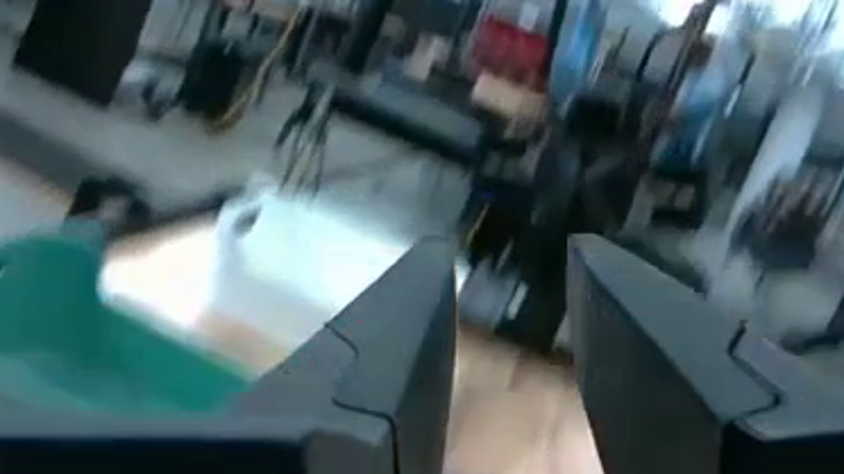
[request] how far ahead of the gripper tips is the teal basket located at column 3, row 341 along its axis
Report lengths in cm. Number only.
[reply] 24.9
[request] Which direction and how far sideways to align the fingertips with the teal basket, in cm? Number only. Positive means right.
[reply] -26.1
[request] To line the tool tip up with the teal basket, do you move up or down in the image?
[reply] down
